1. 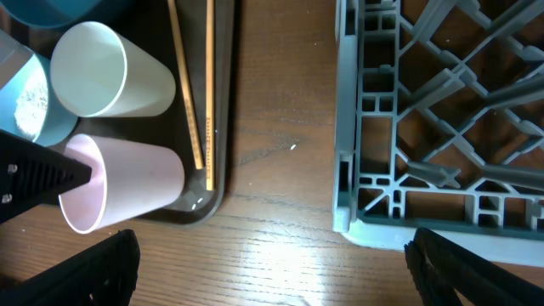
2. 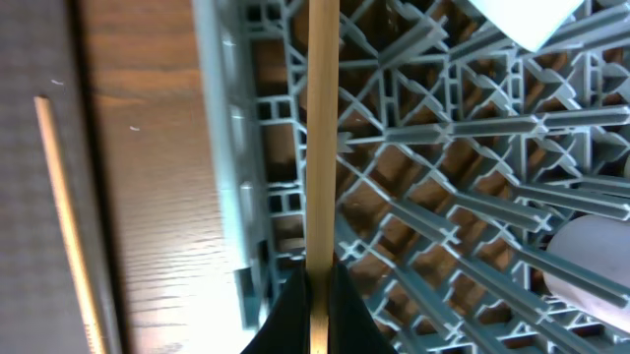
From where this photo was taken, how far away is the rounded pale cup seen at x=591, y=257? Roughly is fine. Around 0.22 meters.
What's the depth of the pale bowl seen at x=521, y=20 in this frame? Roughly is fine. Around 0.15 meters.
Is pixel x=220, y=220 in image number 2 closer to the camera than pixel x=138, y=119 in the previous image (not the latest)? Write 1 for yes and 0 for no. 1
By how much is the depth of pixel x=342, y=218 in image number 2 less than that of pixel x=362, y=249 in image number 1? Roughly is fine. 0.04 meters.
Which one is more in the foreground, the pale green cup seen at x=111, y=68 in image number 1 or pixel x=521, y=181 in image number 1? Pixel x=521, y=181 in image number 1.
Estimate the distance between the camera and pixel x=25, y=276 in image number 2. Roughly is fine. Around 0.24 meters.
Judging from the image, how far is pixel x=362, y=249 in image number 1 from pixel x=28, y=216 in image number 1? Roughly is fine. Around 0.41 meters.
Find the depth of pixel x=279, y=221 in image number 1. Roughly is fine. Around 0.27 meters.
